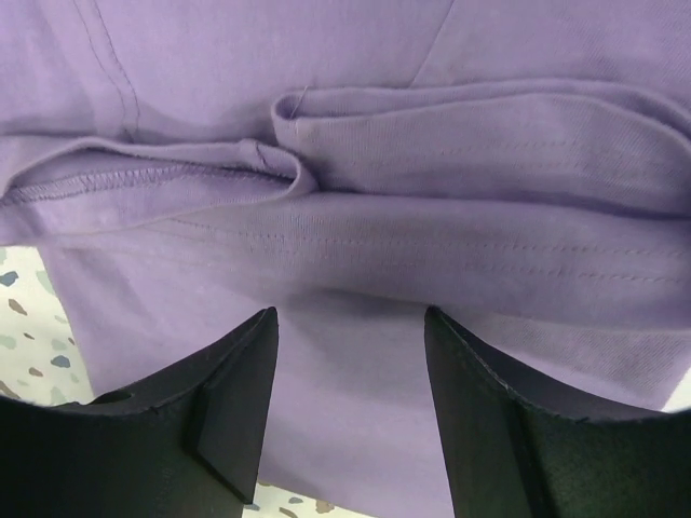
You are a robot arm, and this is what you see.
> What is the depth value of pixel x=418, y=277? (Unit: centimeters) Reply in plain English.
Pixel x=418, y=277 has a depth from the camera of 13.7 centimeters.
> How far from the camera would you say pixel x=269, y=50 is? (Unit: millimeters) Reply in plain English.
From where the picture was taken, pixel x=269, y=50 is about 118 millimeters away.
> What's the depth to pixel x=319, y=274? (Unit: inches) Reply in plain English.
The camera sees pixel x=319, y=274 at a depth of 5.8 inches.
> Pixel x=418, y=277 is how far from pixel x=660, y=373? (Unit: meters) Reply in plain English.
A string stretched from pixel x=660, y=373 to pixel x=418, y=277 would measure 0.083 meters.
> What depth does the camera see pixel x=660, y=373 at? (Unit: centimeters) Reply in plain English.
The camera is separated from pixel x=660, y=373 by 13.3 centimeters.
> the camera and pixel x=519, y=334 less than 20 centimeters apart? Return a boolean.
true
